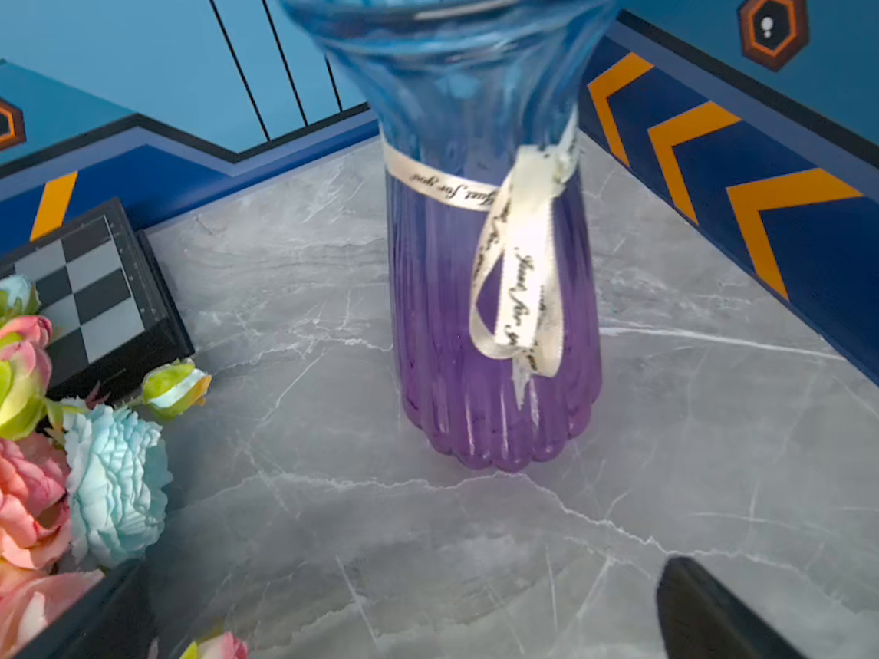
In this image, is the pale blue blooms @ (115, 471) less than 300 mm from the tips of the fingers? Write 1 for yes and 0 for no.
1

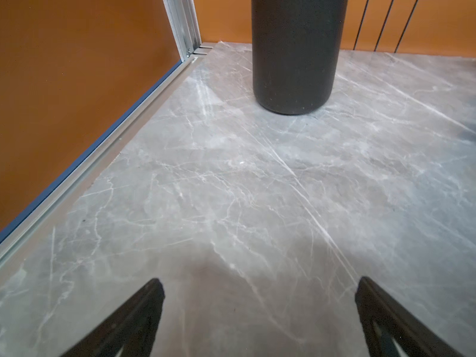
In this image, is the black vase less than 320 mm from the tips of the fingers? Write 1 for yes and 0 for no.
1

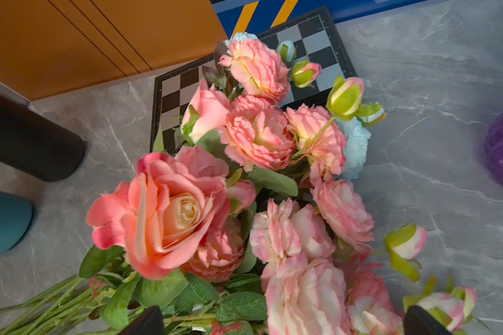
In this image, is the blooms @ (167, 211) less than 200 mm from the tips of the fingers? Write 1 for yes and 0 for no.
1

